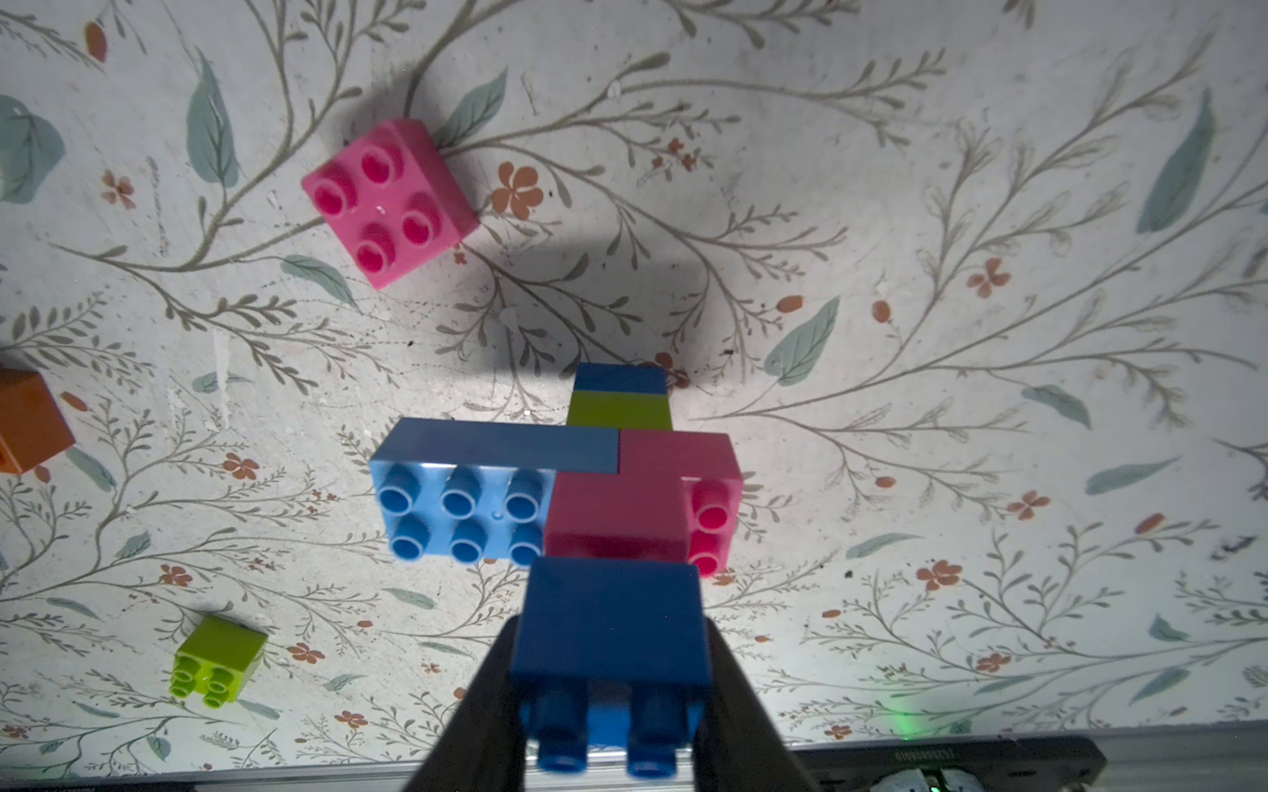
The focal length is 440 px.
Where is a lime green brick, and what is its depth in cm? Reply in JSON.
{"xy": [218, 655], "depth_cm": 22.3}
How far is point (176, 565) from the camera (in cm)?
21.7
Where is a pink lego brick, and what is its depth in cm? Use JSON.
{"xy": [385, 193], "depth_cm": 11.9}
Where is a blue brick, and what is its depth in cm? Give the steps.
Pixel: (609, 664)
Edge pixels: (513, 659), (710, 674)
Apparent size = √((710 − 513)² + (674 − 659)²) = 198 px
True size ≈ 3.2 cm
Depth = focal length × true size / apparent size = 440 × 3.2 / 198 = 7.1 cm
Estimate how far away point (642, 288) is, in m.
0.149
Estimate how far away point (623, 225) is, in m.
0.140
